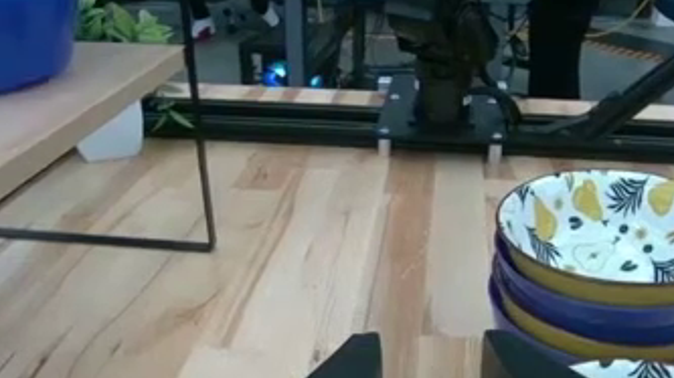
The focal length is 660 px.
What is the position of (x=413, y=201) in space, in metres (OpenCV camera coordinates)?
(0.066, 0.011, 0.558)

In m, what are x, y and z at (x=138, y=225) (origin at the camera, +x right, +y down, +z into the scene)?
(-0.156, 0.030, 0.527)

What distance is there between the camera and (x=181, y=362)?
37.2cm

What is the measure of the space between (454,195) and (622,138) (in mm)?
196

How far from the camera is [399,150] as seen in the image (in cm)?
65.9

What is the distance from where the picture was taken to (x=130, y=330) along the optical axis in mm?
402

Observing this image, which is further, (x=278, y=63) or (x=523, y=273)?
(x=278, y=63)

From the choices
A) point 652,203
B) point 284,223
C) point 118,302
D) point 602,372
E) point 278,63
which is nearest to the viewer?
point 602,372

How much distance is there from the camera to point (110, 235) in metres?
0.508

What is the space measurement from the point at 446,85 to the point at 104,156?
13.12 inches

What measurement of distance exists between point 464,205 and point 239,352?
0.250 meters

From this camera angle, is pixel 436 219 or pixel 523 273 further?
pixel 436 219

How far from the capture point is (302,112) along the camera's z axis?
2.355ft

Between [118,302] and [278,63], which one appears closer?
[118,302]

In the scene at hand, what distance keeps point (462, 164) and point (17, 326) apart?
399mm

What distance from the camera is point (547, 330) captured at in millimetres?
304

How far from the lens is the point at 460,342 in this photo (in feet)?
1.255

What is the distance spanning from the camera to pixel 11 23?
1.056 feet

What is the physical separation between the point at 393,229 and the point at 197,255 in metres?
0.150

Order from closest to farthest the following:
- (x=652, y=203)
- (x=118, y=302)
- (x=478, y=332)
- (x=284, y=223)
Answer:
(x=652, y=203) → (x=478, y=332) → (x=118, y=302) → (x=284, y=223)

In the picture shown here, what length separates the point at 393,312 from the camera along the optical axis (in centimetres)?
41.3

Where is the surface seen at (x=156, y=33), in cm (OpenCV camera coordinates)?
(-15.6, -13.5, 59.8)

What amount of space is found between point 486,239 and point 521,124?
8.29 inches
